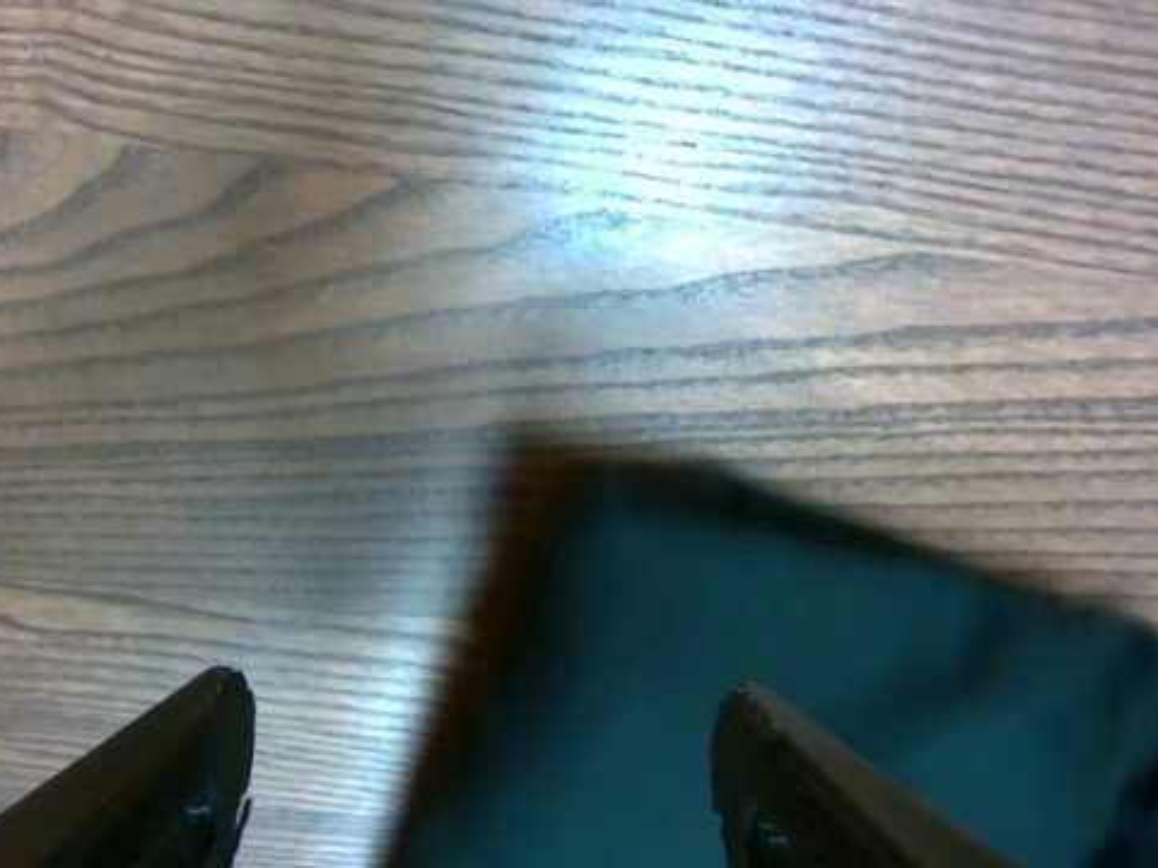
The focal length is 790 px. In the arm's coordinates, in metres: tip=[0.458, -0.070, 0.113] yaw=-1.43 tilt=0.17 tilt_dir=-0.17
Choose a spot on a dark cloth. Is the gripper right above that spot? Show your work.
Dark cloth: at (1062, 724)
Going straight down, the gripper lands at: (463, 433)
Gap right in the picture ≈ 0.183 m
Gap up in the picture ≈ -0.091 m
Picture right, in the arm's axes = (cos(yaw), sin(yaw)) = (cos(-1.43), sin(-1.43)) = (0.140, -0.990)
Picture up, in the arm's axes = (-sin(yaw), cos(yaw)) = (0.990, 0.140)
Move = gap right * picture right + gap up * picture up = 0.183 * (0.140, -0.990) + (-0.091) * (0.990, 0.140) = (-0.064, -0.194) m
Goal = tip + move = (0.458, -0.070) + (-0.064, -0.194) = (0.394, -0.264) m
Length of the move = sqrt((-0.064)^2 + (-0.194)^2) = 0.204 m
Lined up (within 0.02 m)? 0.204 >= 0.02, so no
